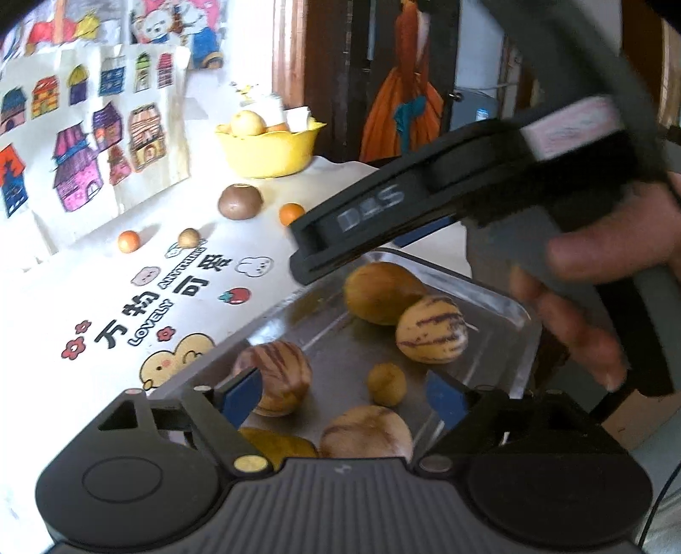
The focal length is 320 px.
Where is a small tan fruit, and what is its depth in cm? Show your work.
Pixel: (386, 382)
Edges: (366, 384), (406, 384)
Span in the image = 406 - 366 = 40 px
Physical span ≈ 2.7 cm
Depth = focal length · physical span / span in the image = 320 · 2.7 / 40 = 21.6 cm
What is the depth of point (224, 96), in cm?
53.0
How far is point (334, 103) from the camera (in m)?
0.771
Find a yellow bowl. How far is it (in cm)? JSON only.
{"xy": [277, 152], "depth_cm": 50.6}
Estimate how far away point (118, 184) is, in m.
0.351
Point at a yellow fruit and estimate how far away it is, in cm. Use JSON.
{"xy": [247, 124], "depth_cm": 45.1}
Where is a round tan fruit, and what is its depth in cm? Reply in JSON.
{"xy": [431, 333], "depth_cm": 21.0}
